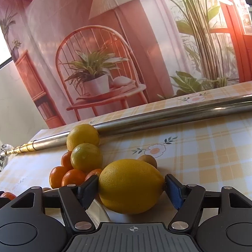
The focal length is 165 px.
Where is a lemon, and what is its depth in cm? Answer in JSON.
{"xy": [131, 186], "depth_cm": 11.6}
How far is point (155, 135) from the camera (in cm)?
26.0
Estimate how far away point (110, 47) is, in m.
0.60
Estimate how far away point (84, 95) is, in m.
0.79
